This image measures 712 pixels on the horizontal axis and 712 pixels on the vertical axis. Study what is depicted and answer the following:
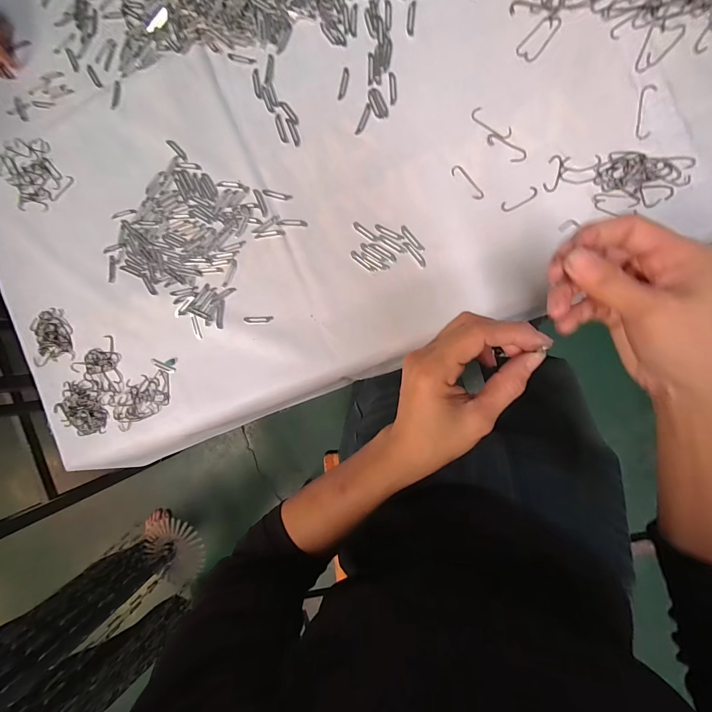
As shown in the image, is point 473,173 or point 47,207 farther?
point 47,207

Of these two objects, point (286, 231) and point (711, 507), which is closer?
point (711, 507)

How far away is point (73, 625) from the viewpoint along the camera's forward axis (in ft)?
2.272

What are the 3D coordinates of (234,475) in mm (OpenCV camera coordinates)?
(-466, 457, 1297)

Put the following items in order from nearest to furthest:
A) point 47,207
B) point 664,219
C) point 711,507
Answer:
point 711,507
point 664,219
point 47,207

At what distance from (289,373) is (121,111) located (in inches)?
14.36

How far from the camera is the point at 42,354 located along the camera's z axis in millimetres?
441

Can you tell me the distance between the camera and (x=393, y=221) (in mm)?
355

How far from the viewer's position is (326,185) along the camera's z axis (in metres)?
0.364

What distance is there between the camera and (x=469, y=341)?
0.655ft

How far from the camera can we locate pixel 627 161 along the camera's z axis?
31.0 centimetres

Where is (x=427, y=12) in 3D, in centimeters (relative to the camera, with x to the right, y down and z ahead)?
(7.0, -33.8, 33.4)

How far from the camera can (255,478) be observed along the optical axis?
129.9 centimetres

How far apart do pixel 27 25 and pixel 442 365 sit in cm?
63.3

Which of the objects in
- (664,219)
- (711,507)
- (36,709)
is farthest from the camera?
(36,709)

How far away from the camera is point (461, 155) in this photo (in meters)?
0.339

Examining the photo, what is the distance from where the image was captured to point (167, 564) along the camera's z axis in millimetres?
984

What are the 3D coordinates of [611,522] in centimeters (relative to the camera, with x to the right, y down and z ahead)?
(29.0, 18.9, 38.4)

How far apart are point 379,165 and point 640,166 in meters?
0.241

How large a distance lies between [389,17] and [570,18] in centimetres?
16.8

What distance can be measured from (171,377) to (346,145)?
339 mm

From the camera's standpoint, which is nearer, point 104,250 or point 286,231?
point 286,231

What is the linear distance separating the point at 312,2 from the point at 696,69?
0.363 metres
